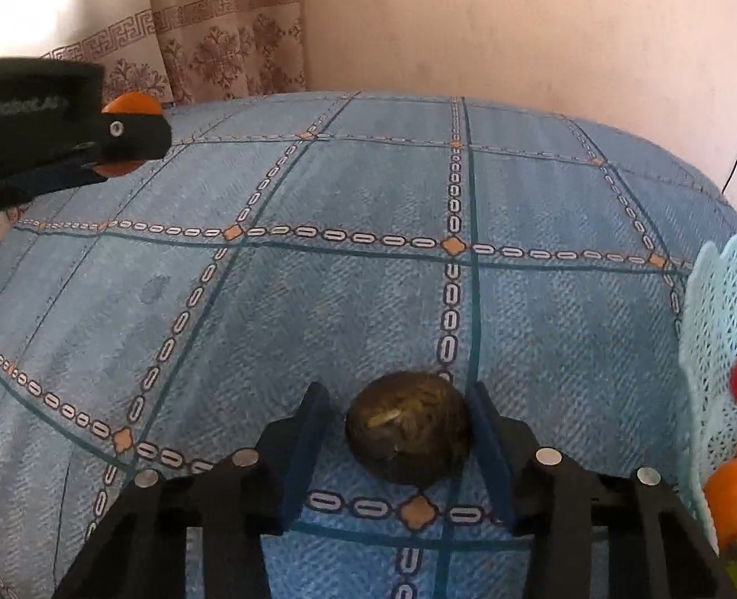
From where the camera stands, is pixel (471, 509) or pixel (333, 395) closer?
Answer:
pixel (471, 509)
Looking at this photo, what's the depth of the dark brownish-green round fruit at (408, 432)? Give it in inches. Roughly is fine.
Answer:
4
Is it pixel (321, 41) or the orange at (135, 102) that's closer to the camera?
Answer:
orange at (135, 102)
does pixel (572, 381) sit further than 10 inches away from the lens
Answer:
No
